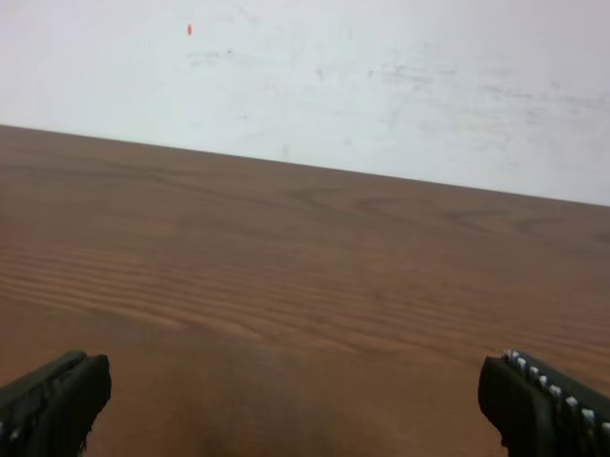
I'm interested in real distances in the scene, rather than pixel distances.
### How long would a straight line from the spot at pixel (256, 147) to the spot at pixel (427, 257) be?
299mm

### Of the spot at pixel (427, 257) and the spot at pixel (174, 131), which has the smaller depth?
the spot at pixel (427, 257)

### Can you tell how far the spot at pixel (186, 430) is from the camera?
248mm

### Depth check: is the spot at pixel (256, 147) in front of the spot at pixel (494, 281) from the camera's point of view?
no

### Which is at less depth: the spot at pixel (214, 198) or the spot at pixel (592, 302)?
the spot at pixel (592, 302)

